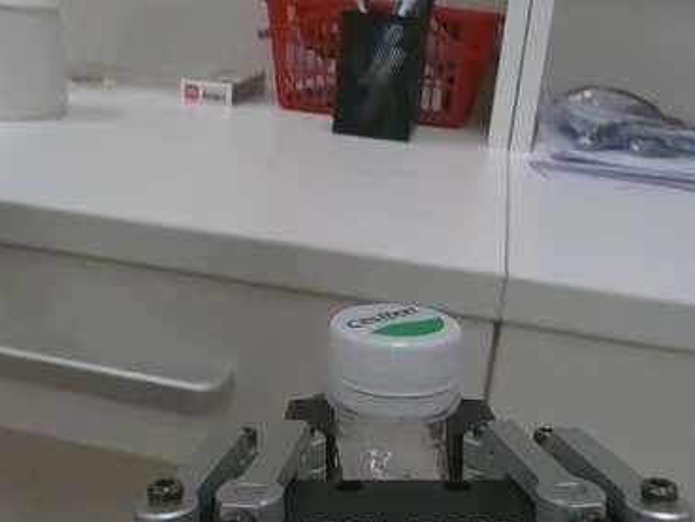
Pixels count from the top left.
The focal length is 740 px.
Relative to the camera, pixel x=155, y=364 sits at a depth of 41.7 cm.
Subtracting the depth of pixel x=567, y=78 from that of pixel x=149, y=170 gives -38.7 cm.
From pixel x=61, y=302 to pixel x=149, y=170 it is 10.8 cm.
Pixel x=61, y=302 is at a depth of 41.7 cm.
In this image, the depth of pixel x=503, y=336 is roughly 37.2 cm.
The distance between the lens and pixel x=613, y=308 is 35.6 cm.
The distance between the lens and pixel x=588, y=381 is 37.1 cm.
